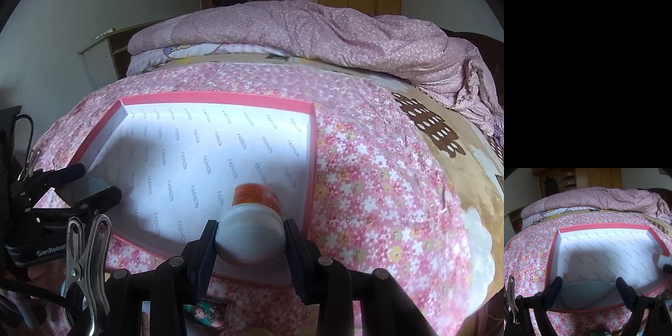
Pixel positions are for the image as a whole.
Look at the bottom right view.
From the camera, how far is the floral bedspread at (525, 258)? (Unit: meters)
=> About 0.164m
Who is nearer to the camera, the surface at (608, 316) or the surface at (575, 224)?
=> The surface at (608, 316)
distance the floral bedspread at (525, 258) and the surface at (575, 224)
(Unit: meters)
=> About 0.224m
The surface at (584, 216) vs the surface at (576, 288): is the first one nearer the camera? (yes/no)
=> No
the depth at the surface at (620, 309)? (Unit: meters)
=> About 0.093m
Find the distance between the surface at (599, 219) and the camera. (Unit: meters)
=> About 0.343m
